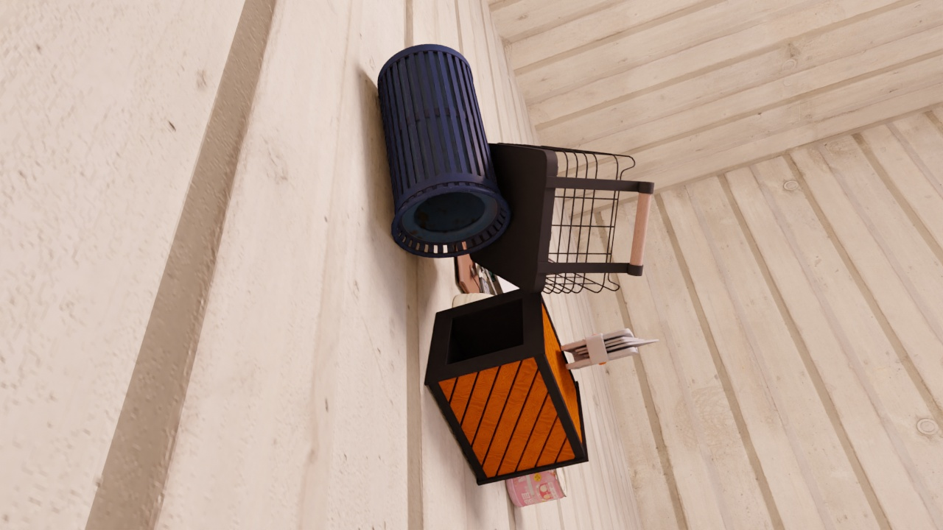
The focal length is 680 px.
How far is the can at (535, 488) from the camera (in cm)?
97.1
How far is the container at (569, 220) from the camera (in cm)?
84.8
